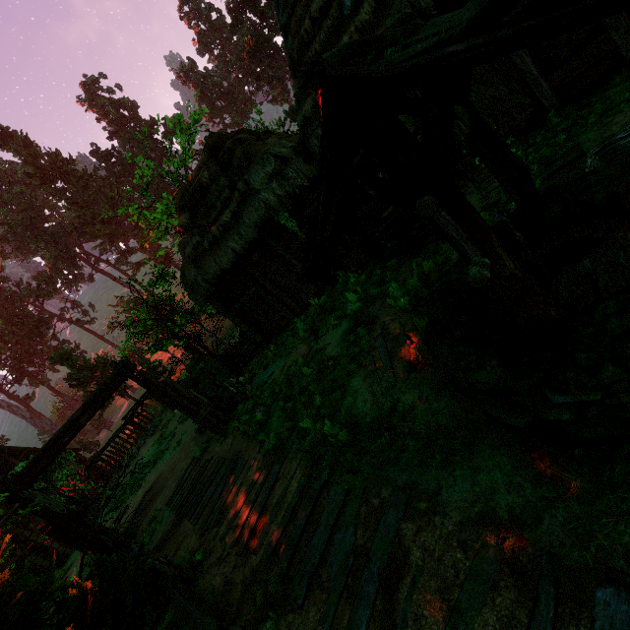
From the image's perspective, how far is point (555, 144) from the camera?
17.9 feet

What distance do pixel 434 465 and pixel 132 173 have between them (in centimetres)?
5625

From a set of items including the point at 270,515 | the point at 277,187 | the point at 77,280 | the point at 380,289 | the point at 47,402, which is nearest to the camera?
the point at 270,515

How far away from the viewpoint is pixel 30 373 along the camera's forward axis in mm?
42094

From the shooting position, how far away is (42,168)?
43438 millimetres

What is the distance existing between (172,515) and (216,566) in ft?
13.3

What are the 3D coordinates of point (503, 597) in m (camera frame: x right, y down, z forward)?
(1.29, 1.93, 2.16)

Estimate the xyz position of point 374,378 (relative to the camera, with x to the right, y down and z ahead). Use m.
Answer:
(0.95, 1.02, 5.05)

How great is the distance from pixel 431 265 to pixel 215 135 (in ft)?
29.8

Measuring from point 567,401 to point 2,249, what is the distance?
68.6 m

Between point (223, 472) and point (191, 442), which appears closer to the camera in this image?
point (223, 472)

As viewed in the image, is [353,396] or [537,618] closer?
[537,618]

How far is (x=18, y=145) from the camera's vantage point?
43.6m

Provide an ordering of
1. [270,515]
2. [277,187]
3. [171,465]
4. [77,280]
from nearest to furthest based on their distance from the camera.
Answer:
[270,515] → [277,187] → [171,465] → [77,280]

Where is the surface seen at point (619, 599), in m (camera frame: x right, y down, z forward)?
(1.69, 1.58, 1.75)

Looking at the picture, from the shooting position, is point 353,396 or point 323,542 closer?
point 323,542

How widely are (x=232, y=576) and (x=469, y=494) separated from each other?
3.81m

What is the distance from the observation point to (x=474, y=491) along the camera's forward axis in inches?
108

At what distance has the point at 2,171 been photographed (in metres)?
48.8

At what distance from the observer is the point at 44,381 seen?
1699 inches

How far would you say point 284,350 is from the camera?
33.2 feet

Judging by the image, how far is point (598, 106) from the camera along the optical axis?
5.12 metres

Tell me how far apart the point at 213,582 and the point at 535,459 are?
4967 millimetres
